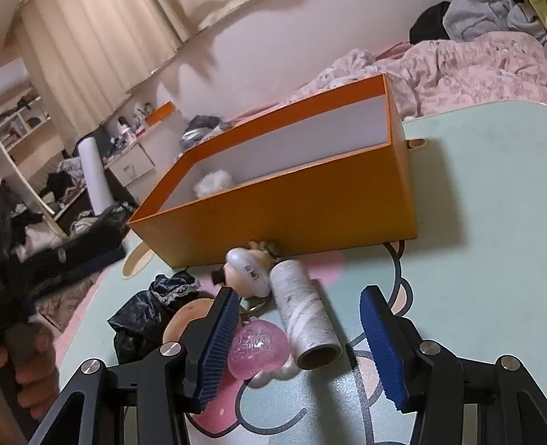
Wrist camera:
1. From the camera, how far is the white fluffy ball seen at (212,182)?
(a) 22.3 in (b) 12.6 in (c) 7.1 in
(b)
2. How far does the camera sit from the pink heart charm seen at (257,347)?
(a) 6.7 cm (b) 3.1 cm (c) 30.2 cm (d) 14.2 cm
(d)
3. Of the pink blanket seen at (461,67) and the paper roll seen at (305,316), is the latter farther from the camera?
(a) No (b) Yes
(a)
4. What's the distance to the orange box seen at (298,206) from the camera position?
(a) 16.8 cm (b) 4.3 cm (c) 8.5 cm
(a)
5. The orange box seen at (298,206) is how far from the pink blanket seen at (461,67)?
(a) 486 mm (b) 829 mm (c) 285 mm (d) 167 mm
(b)
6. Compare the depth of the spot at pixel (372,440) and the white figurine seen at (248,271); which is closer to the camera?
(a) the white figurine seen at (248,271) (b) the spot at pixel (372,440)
(b)
